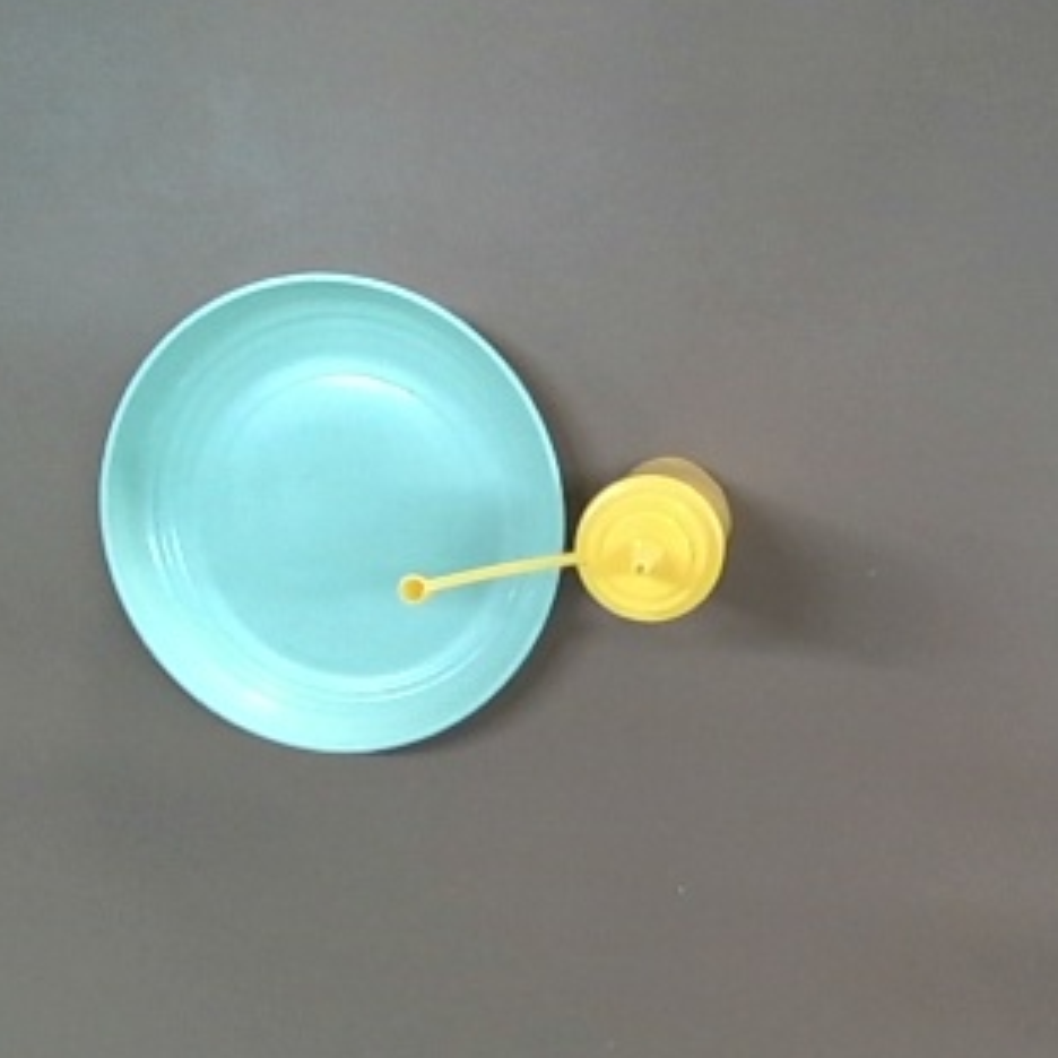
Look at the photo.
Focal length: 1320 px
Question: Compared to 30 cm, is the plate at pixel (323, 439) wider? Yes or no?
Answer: no

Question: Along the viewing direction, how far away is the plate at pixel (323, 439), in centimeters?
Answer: 56.0 cm

